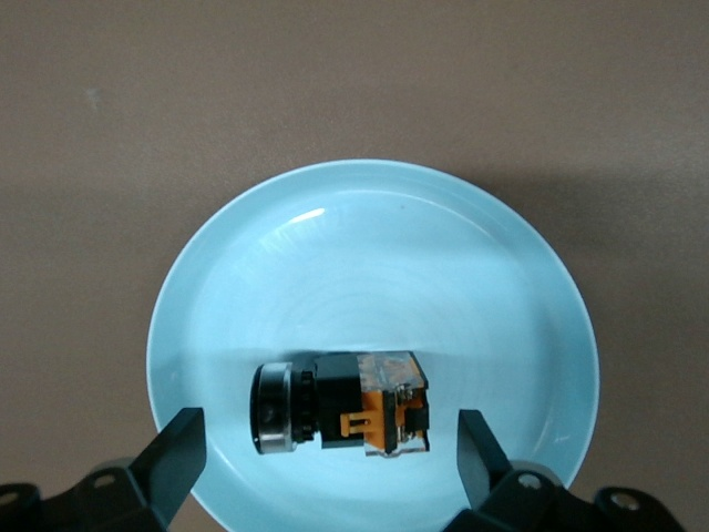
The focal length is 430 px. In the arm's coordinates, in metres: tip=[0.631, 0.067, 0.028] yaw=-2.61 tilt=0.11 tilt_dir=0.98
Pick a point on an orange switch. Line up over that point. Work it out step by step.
Orange switch: pixel (342, 401)
Going straight down, the gripper lands at: (331, 433)
Offset right in the picture ≈ 0.005 m
Offset up in the picture ≈ 0.014 m
Picture right, in the arm's axes = (cos(yaw), sin(yaw)) = (cos(-2.61), sin(-2.61)) = (-0.862, -0.507)
Picture up, in the arm's axes = (-sin(yaw), cos(yaw)) = (0.507, -0.862)
Move = offset right * picture right + offset up * picture up = 0.005 * (-0.862, -0.507) + 0.014 * (0.507, -0.862) = (0.003, -0.015) m
Goal = tip + move = (0.631, 0.067) + (0.003, -0.015) = (0.634, 0.052) m
Distance to move = sqrt(0.003^2 + (-0.015)^2) = 0.015 m
Lined up to begin with (within 0.02 m)? 0.015 < 0.02, so yes
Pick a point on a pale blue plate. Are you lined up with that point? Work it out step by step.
Pale blue plate: pixel (532, 288)
Going straight down, the gripper lands at: (331, 433)
Offset right in the picture ≈ 0.079 m
Offset up in the picture ≈ 0.052 m
Picture right, in the arm's axes = (cos(yaw), sin(yaw)) = (cos(-2.61), sin(-2.61)) = (-0.862, -0.507)
Picture up, in the arm's axes = (-sin(yaw), cos(yaw)) = (0.507, -0.862)
Move = offset right * picture right + offset up * picture up = 0.079 * (-0.862, -0.507) + 0.052 * (0.507, -0.862) = (-0.042, -0.085) m
Goal = tip + move = (0.631, 0.067) + (-0.042, -0.085) = (0.589, -0.018) m
Distance to move = sqrt((-0.042)^2 + (-0.085)^2) = 0.095 m
Lined up (within 0.02 m)? 0.095 >= 0.02, so no
